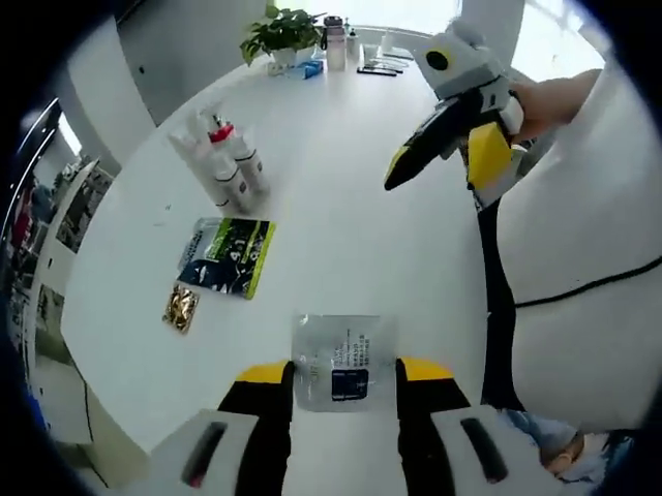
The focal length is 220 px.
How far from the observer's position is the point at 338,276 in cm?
26.9

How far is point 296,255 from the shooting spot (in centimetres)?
28.2

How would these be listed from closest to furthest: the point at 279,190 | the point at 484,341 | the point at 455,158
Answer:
1. the point at 484,341
2. the point at 279,190
3. the point at 455,158

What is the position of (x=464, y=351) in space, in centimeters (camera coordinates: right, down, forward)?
(15.3, 11.1, 22.1)

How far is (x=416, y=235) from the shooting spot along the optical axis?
0.290 metres

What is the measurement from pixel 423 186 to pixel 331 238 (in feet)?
0.587

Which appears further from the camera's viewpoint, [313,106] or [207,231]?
[313,106]

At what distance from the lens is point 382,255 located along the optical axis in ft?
0.914

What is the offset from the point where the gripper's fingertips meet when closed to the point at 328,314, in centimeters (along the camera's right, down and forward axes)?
(-1.1, 1.1, 12.6)

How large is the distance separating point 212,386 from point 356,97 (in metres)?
0.703

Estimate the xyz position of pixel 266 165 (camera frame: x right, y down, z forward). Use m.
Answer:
(-0.137, -0.177, 0.360)

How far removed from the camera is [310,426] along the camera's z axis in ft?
0.640

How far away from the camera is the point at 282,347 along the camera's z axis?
235mm

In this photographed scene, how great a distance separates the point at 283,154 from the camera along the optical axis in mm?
371

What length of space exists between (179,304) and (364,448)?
316mm

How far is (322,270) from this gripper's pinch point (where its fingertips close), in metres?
0.155

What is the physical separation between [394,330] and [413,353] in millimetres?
37

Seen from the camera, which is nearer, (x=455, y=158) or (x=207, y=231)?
(x=207, y=231)

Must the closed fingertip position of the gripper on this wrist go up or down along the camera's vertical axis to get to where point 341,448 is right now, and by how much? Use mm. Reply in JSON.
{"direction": "down", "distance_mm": 163}

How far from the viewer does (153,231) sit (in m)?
0.315

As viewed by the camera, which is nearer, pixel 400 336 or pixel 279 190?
pixel 400 336

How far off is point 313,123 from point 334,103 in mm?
120

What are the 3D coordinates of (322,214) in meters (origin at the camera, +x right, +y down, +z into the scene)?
(-0.026, -0.068, 0.308)

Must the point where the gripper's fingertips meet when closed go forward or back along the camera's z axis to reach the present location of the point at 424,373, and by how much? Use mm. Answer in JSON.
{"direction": "back", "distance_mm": 34}

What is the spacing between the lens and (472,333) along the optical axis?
9.05 inches

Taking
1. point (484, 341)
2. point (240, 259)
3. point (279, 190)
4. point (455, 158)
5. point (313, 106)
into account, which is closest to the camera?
point (484, 341)

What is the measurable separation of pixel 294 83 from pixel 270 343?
79.9 centimetres
